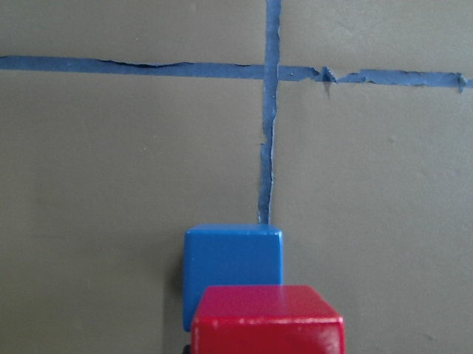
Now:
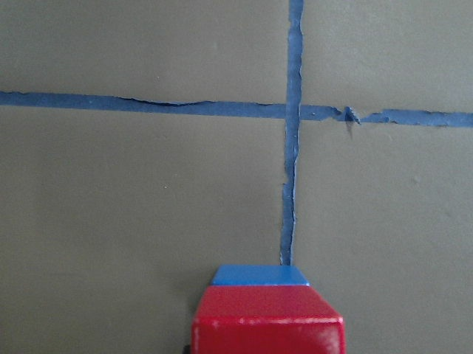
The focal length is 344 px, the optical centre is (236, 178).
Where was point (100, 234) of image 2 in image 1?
[80, 195]
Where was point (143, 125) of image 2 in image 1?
[121, 86]
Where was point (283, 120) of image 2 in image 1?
[261, 81]
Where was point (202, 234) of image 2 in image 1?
[181, 194]
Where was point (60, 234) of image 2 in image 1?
[39, 195]
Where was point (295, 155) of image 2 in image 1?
[274, 115]
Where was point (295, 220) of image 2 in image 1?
[273, 179]
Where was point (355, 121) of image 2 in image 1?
[332, 81]
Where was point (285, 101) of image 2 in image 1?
[264, 62]
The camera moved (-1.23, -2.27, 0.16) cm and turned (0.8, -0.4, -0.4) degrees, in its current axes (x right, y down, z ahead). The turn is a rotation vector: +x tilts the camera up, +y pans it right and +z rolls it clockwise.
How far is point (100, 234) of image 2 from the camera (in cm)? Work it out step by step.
In image 1: (80, 195)
Lens distortion: small
With the camera's turn undone = (80, 195) rotated by (-0.8, 0.4, 0.4) degrees = (83, 199)
Shift in y = 199 − 234 = -35 px
Pixels from centre = 199 − 178 = 21 px
Depth = (focal length × move down − pixels from centre × move ahead) / shift = (344 × (-2.27) − 21 × 0.16) / (-35) = (-780.88 − 3.36) / (-35) = -784.24 / (-35) = 22.4 cm
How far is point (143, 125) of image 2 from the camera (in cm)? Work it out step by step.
In image 1: (121, 86)
Lens distortion: small
With the camera's turn undone = (121, 86) rotated by (-0.8, 0.4, 0.4) degrees = (125, 91)
Shift in y = 91 − 125 = -34 px
Pixels from centre = 91 − 178 = -87 px
Depth = (focal length × move down − pixels from centre × move ahead) / shift = (344 × (-2.27) − (-87) × 0.16) / (-34) = (-780.88 − (-13.92)) / (-34) = -766.96 / (-34) = 22.6 cm
